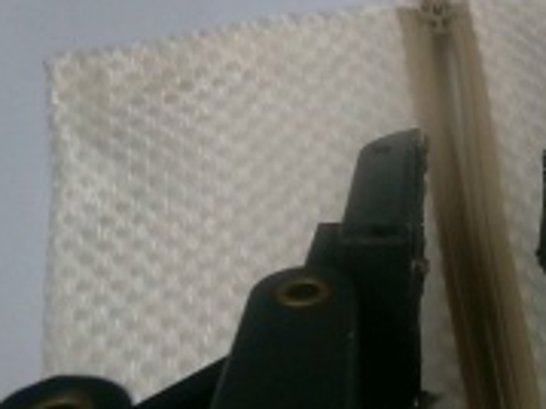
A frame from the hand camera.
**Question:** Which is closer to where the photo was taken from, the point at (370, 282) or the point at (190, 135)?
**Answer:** The point at (370, 282).

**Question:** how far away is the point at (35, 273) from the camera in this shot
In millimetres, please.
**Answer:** Roughly 147 millimeters.

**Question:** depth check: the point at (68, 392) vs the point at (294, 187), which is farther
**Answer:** The point at (294, 187).

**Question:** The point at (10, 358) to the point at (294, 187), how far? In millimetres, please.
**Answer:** Roughly 63 millimeters.

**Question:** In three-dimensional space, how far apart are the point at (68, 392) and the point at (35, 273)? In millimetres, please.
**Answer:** Roughly 87 millimeters.

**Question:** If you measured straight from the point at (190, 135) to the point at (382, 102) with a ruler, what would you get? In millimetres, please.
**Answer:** Roughly 41 millimeters.

